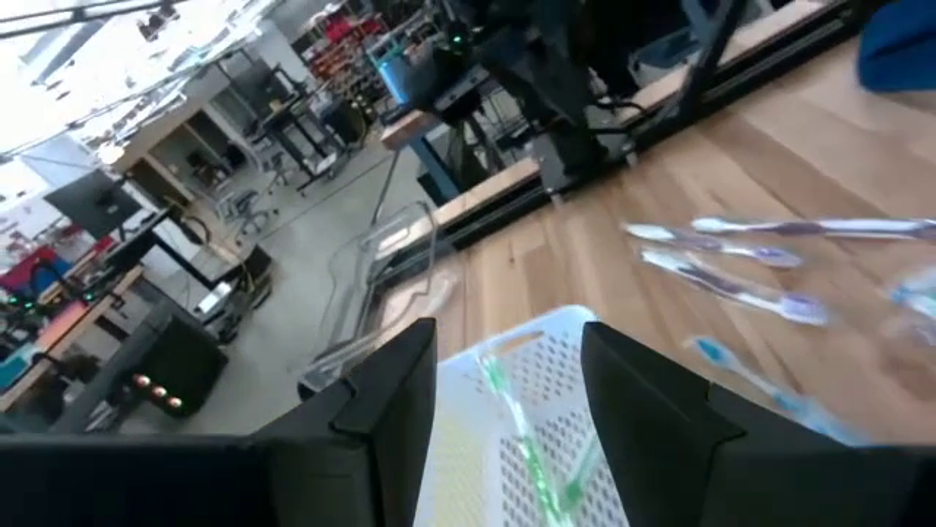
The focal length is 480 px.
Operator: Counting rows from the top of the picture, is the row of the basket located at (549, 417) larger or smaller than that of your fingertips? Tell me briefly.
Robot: The row number is larger for the basket located at (549, 417).
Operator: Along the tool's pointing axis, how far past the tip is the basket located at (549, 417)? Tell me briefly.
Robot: To be level with the basket located at (549, 417), the gripper must still advance 230 millimetres.
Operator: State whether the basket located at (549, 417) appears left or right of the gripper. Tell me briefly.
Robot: For alignment with the basket located at (549, 417), the direction of travel is right.
